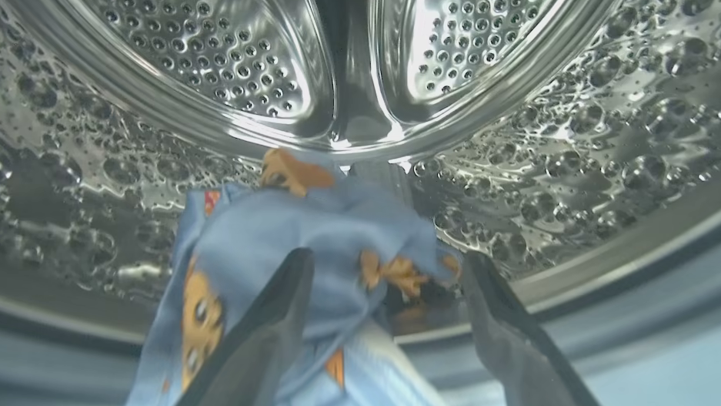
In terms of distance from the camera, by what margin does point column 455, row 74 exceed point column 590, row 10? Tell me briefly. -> About 5.4 centimeters further away.
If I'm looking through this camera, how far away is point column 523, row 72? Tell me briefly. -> About 28.8 centimeters.
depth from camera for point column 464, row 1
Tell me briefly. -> Roughly 27.0 centimeters from the viewpoint.
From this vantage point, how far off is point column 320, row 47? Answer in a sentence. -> I'd estimate 29.2 centimeters.
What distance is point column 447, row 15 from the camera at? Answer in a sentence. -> Its depth is about 27.6 centimeters.
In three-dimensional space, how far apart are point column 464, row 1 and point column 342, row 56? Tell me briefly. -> Estimated: 9.7 centimeters.
